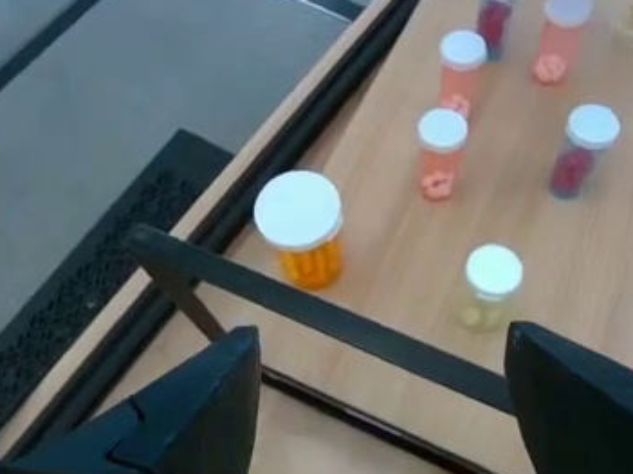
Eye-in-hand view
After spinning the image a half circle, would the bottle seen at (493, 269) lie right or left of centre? left
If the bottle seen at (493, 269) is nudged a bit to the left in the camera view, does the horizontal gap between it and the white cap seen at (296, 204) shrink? yes
